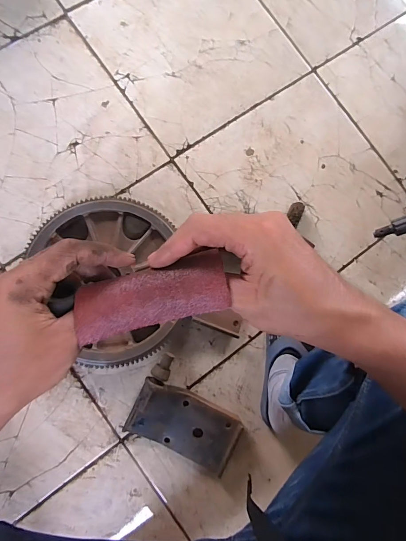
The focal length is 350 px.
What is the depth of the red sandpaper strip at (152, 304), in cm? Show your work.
Edge pixels: (73, 317), (227, 276)
Real size: about 10.3 cm
Size in pixels = sqrt((227 - 73)^2 + (317 - 276)^2) = 159 px
Distance from the camera = focal length * real size / size in pixels = 350 * 10.3 / 159 = 22.7 cm
